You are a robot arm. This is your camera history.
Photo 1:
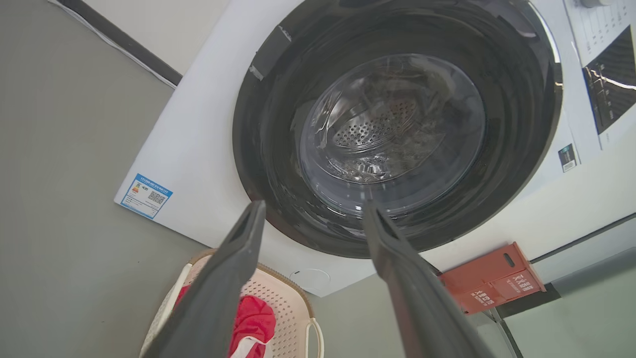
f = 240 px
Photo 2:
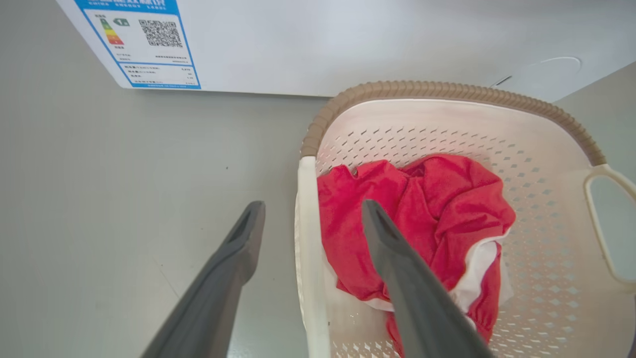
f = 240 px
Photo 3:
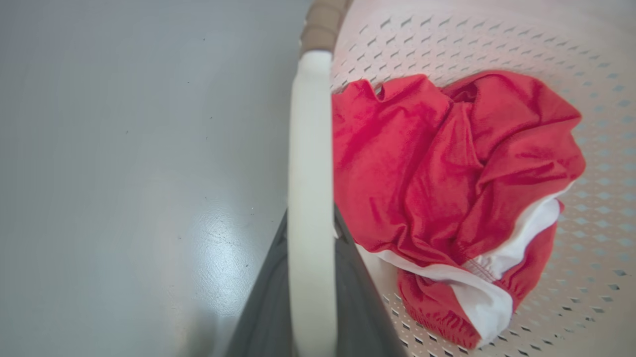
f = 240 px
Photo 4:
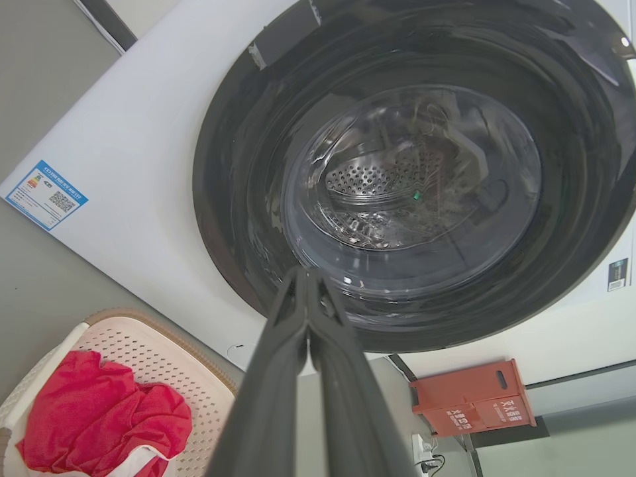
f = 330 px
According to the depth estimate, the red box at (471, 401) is 133.2 centimetres from the camera.
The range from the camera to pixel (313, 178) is 38.2 centimetres.
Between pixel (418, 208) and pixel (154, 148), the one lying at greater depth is pixel (418, 208).
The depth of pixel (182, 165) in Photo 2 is 29.6 centimetres.
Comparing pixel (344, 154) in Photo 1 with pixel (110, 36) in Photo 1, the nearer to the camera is pixel (344, 154) in Photo 1.
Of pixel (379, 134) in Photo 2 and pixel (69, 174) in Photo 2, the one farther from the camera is pixel (69, 174) in Photo 2.
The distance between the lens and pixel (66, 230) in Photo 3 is 26.9 centimetres.
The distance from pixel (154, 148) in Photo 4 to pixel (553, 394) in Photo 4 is 203.7 centimetres.
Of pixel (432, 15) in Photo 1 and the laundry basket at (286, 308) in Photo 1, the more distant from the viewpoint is the laundry basket at (286, 308) in Photo 1.
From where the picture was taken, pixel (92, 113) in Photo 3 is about 28.4 centimetres away.
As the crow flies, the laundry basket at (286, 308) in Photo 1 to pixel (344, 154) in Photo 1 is 35.5 centimetres.
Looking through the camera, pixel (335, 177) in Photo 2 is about 26.1 centimetres away.
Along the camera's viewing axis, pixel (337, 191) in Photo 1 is 46.7 centimetres out.
